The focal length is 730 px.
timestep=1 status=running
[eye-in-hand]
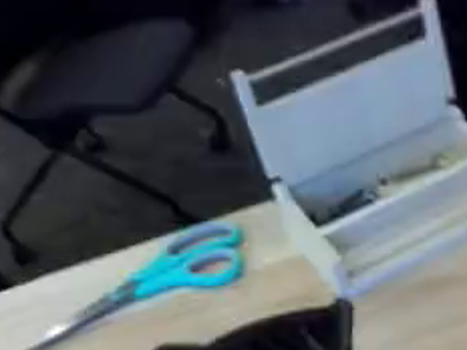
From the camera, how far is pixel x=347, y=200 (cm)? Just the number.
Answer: 64.8
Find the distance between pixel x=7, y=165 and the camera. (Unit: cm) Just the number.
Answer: 250.2
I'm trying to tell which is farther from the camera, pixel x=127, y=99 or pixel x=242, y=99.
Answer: pixel x=127, y=99
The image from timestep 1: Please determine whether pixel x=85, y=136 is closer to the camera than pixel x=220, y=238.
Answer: no
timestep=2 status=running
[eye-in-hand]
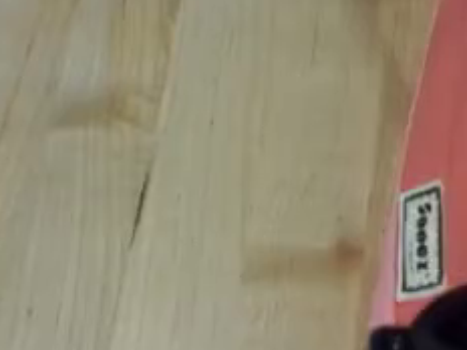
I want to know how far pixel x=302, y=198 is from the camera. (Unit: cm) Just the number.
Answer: 29.1
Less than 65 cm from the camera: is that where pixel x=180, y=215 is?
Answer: yes
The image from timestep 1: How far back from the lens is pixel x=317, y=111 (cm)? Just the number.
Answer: 61.9
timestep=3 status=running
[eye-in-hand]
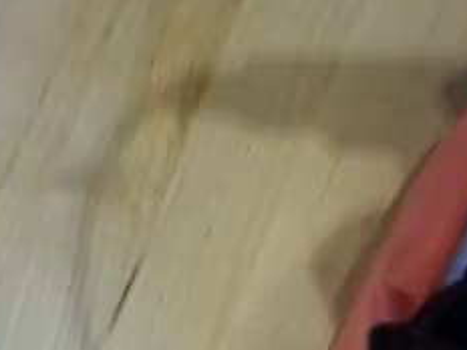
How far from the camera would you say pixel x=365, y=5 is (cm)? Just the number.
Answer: 31.0
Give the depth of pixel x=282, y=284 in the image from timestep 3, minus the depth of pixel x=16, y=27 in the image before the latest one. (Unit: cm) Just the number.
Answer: -4.9
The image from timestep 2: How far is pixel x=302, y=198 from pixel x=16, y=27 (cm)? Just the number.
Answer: 15.5
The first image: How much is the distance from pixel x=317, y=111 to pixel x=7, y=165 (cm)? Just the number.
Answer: 203.8
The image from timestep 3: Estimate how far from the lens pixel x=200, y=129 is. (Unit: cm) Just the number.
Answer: 31.6
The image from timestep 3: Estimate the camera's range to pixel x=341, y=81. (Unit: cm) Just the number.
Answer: 30.8
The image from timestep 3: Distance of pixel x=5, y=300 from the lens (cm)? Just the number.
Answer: 32.4
